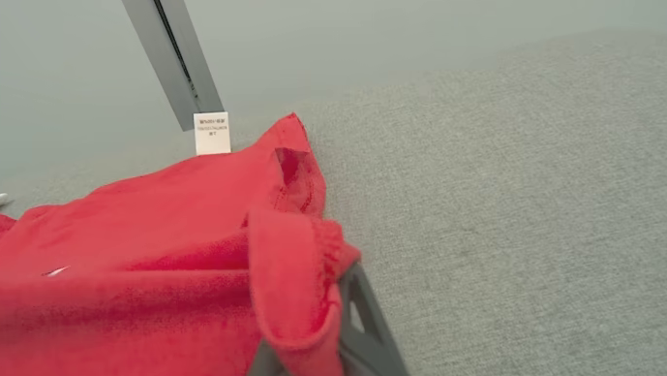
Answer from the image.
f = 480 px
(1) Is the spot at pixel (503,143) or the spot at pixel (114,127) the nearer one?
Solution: The spot at pixel (503,143).
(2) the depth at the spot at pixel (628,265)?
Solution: 214 mm.
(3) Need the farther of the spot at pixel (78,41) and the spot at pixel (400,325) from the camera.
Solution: The spot at pixel (78,41).
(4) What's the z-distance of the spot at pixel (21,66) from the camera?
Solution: 673 mm.
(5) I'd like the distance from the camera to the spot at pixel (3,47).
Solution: 656 mm.
